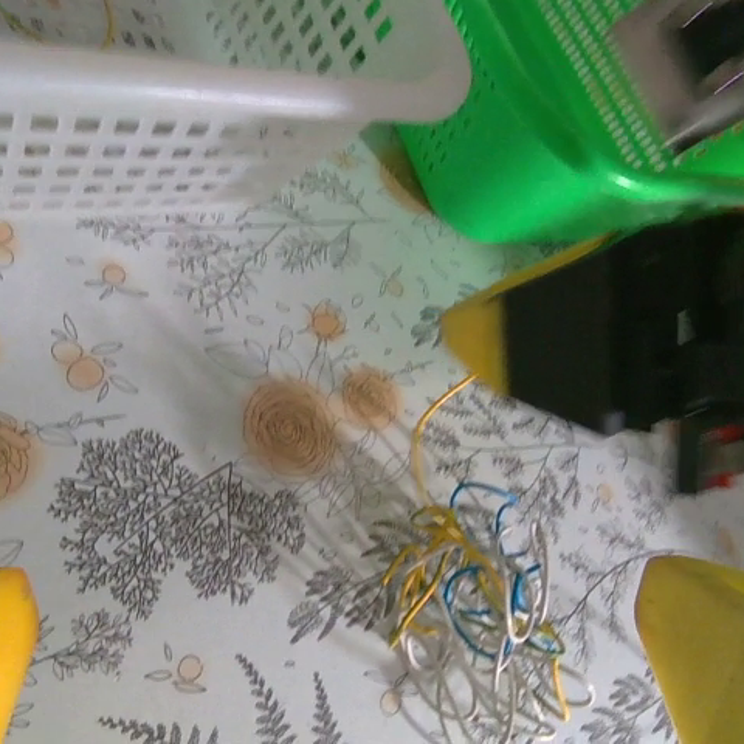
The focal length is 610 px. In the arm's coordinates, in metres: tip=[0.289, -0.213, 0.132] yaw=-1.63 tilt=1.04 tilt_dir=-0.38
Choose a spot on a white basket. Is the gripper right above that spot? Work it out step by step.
White basket: pixel (134, 93)
Spot straight below the gripper: (158, 652)
Offset right in the picture ≈ -0.044 m
Offset up in the picture ≈ 0.101 m
Picture right, in the arm's axes = (cos(yaw), sin(yaw)) = (cos(-1.63), sin(-1.63)) = (-0.059, -0.998)
Picture up, in the arm's axes = (-sin(yaw), cos(yaw)) = (0.998, -0.059)
Move = offset right * picture right + offset up * picture up = -0.044 * (-0.059, -0.998) + 0.101 * (0.998, -0.059) = (0.103, 0.038) m
Goal = tip + move = (0.289, -0.213) + (0.103, 0.038) = (0.392, -0.175) m
Length of the move = sqrt(0.103^2 + 0.038^2) = 0.110 m
Lined up (within 0.02 m)? 0.110 >= 0.02, so no
